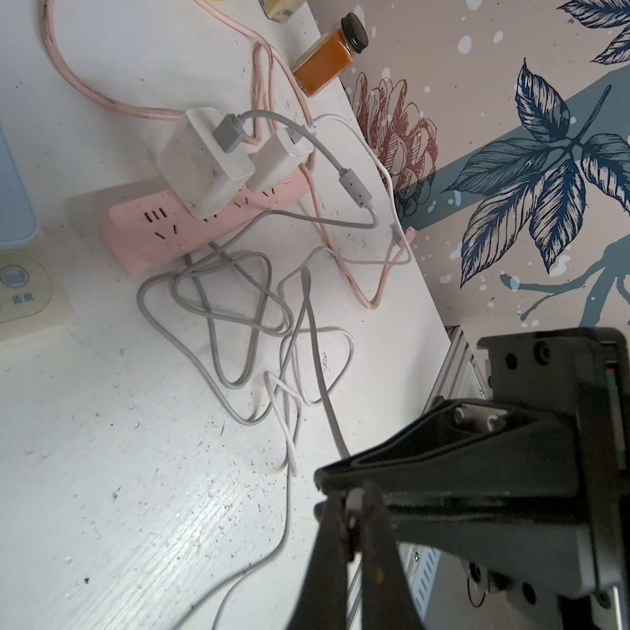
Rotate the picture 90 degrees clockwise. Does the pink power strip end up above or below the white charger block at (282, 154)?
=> above
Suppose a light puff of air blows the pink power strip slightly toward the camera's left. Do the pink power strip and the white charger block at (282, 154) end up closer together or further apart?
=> further apart
